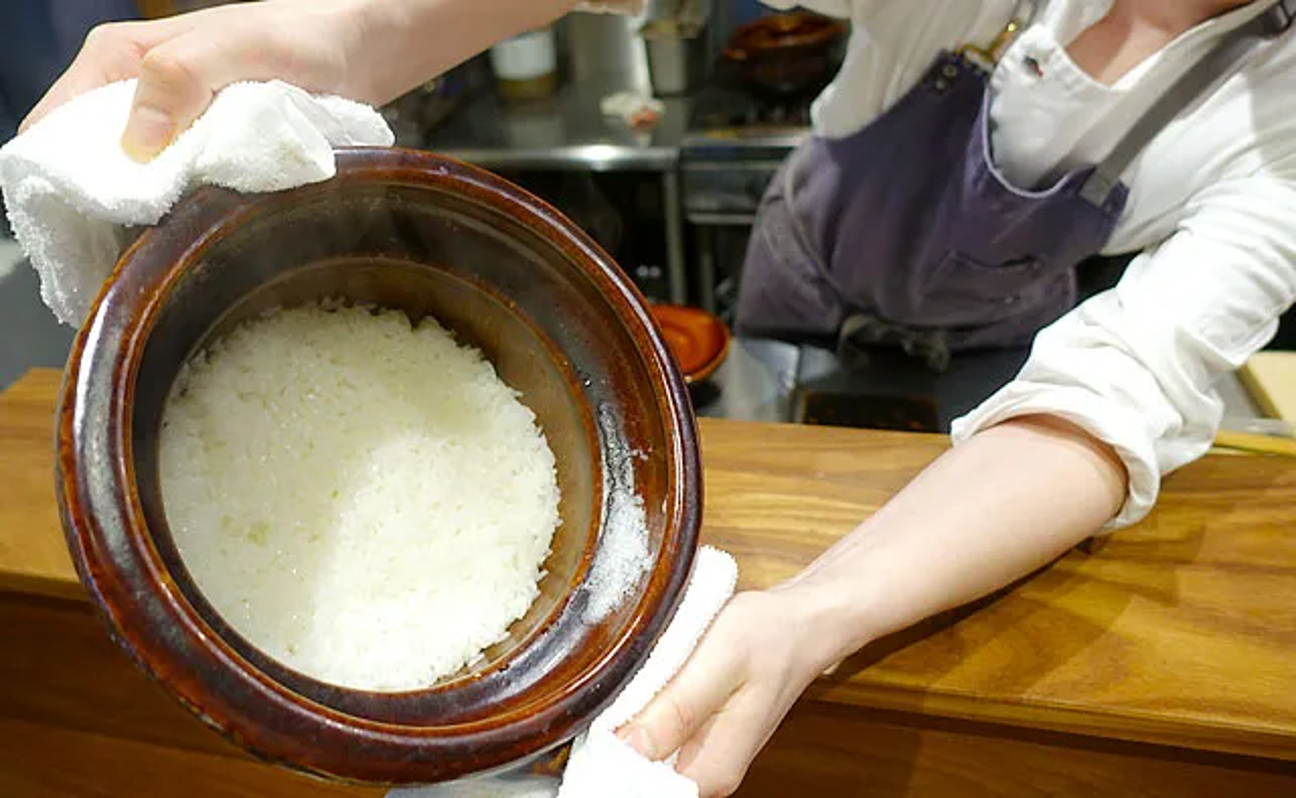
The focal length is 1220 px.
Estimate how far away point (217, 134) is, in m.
0.48
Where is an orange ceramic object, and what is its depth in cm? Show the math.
Location: (693, 339)
Endpoints: (665, 304), (715, 367)
Size in pixels = √((715 − 665)² + (367 − 304)²) = 80 px
True size ≈ 6.9 cm
Distance from the camera = focal length × true size ÷ size in pixels = 1220 × 6.9 ÷ 80 = 105.2 cm
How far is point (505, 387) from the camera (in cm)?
57.8
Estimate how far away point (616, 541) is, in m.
0.54
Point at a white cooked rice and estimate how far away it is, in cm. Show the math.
Location: (359, 495)
Endpoints: (189, 369), (521, 616)
Size in pixels = √((521 − 189)² + (616 − 369)²) = 414 px
True size ≈ 17.8 cm
Distance from the camera = focal length × true size ÷ size in pixels = 1220 × 17.8 ÷ 414 = 52.5 cm
